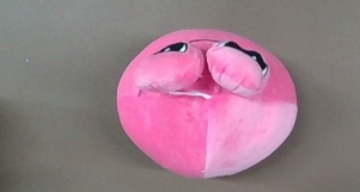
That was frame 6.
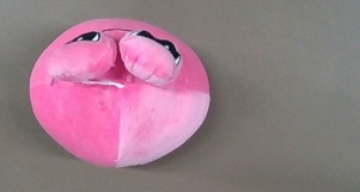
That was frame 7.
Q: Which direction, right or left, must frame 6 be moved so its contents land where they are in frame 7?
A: left
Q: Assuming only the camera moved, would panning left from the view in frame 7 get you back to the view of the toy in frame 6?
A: yes
